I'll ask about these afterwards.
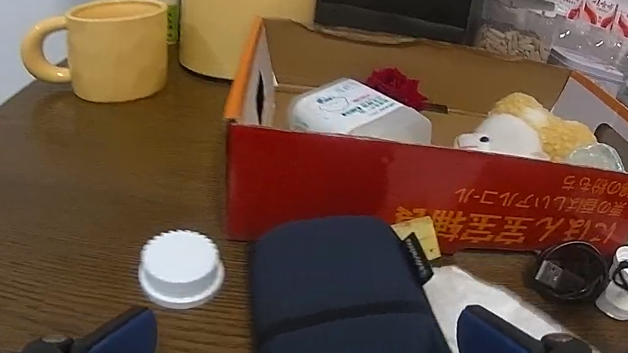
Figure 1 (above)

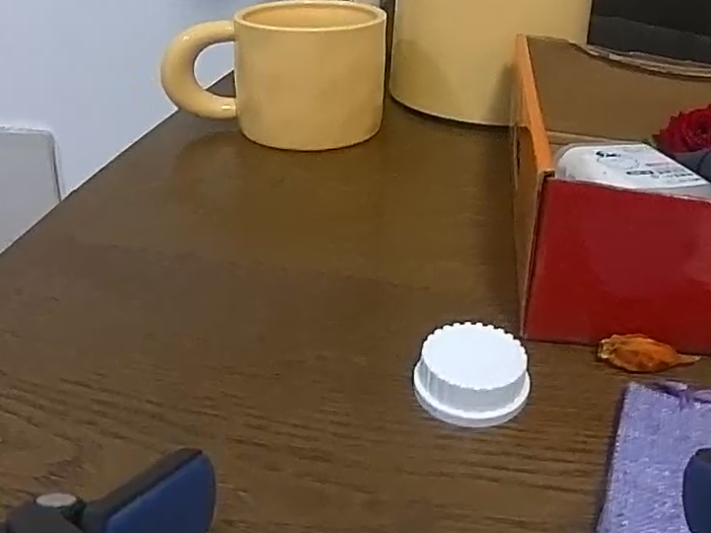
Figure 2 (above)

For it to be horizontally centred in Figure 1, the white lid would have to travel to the right.
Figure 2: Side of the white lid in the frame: right.
